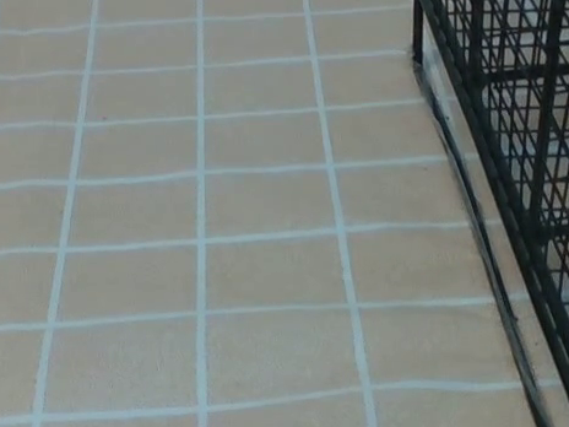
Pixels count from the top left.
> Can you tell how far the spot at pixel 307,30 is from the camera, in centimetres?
50.0 cm.
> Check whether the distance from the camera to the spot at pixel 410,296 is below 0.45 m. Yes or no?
Yes.
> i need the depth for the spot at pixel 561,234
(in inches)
12.8 in.
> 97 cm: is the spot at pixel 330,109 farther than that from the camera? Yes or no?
No.
